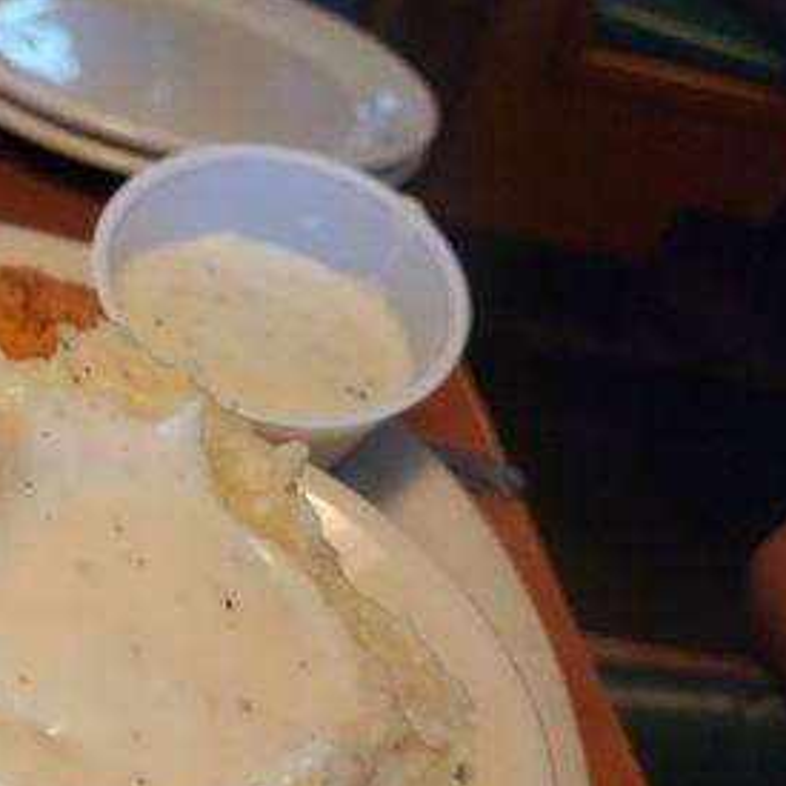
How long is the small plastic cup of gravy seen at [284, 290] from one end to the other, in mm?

About 75 millimeters, I think.

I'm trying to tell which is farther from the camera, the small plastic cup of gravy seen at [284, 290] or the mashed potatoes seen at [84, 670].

That would be the small plastic cup of gravy.

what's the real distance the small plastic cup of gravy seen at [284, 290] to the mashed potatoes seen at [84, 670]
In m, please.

Just about 0.140 meters.

